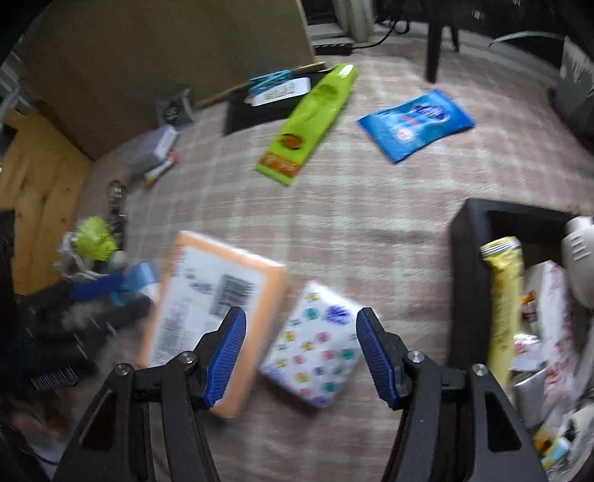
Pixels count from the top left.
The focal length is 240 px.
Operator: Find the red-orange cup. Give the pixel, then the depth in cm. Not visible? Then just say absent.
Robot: absent
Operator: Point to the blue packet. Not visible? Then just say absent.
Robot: (414, 123)
